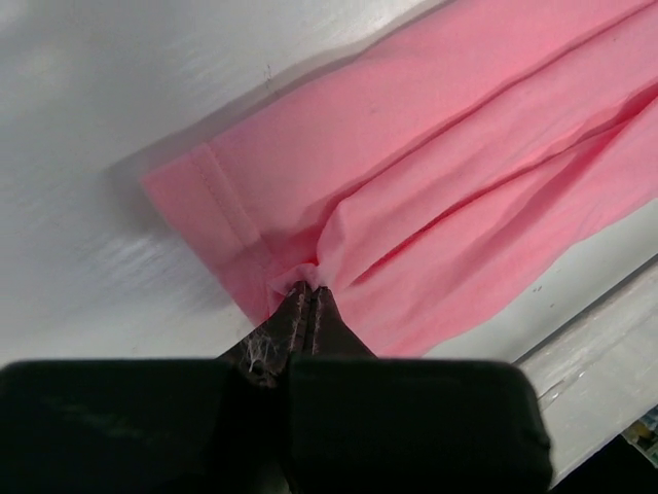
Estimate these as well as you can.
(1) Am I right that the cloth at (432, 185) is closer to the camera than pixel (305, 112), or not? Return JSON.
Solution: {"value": false}
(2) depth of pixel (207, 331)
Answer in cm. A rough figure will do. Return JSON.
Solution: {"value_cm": 17}
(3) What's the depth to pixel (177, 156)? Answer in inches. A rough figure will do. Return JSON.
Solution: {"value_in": 5}
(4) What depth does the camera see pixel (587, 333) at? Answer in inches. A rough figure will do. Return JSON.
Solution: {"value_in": 15}
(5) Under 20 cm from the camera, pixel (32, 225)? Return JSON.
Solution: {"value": true}
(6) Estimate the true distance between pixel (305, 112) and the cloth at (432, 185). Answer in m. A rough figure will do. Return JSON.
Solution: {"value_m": 0.07}
